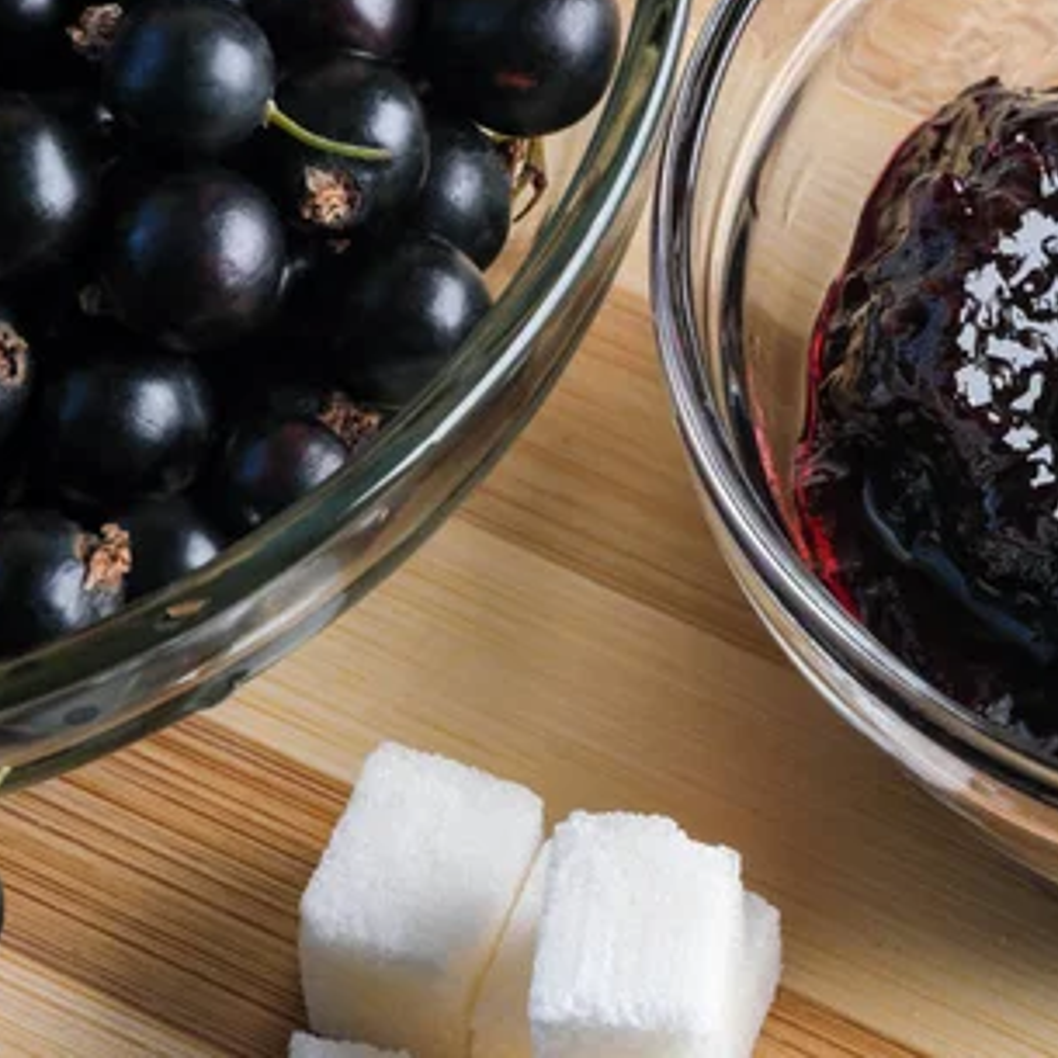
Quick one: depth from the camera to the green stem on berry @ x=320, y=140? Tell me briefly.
That's 10.9in.
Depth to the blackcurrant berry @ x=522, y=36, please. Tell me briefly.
I'd estimate 11.3in.
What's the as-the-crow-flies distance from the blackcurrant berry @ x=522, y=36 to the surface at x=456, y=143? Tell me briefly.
Approximately 0.4in.
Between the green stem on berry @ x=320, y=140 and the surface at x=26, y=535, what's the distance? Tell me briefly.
Around 1.3in.
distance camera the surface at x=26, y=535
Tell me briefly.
That's 10.7in.
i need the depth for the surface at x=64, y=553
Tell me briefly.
I'd estimate 10.7in.
